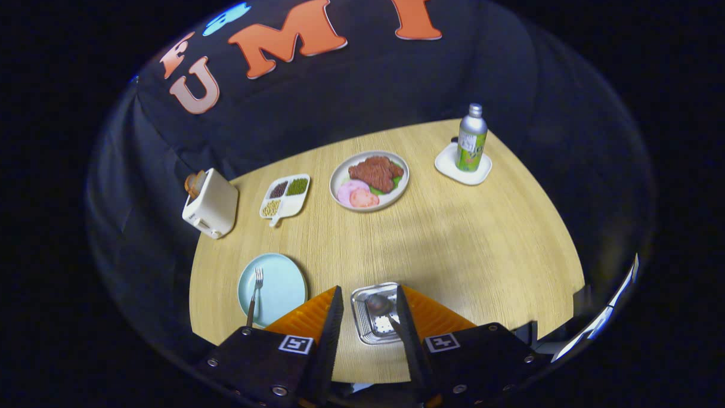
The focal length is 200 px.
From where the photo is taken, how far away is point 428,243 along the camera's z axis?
366 millimetres

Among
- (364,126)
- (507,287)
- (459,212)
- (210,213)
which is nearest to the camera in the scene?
(507,287)

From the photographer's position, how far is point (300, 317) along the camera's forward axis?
92 mm

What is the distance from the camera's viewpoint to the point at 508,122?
0.574 metres

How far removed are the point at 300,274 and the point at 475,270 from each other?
0.346 meters

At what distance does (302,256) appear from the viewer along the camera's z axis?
42.7cm

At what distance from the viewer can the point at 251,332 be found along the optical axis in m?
0.061

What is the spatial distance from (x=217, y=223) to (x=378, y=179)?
534 millimetres

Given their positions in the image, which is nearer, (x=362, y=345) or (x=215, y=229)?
(x=362, y=345)

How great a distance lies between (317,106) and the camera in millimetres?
610

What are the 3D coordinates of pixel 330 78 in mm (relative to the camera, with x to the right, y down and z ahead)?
(-108, -470, 505)

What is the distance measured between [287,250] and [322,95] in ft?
1.886

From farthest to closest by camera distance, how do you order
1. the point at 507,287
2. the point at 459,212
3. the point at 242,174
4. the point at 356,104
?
1. the point at 242,174
2. the point at 356,104
3. the point at 459,212
4. the point at 507,287

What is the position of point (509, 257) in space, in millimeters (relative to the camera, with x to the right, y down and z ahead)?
(287, 119, 289)

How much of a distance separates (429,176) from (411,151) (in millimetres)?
136

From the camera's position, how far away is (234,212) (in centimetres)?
59.5

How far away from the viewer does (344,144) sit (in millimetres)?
693

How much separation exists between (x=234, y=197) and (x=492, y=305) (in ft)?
2.828

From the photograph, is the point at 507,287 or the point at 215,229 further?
the point at 215,229

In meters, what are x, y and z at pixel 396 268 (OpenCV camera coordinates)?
(0.065, 0.140, 0.351)

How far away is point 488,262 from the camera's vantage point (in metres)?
0.300

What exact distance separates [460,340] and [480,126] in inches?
17.99

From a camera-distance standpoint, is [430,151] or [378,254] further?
[430,151]
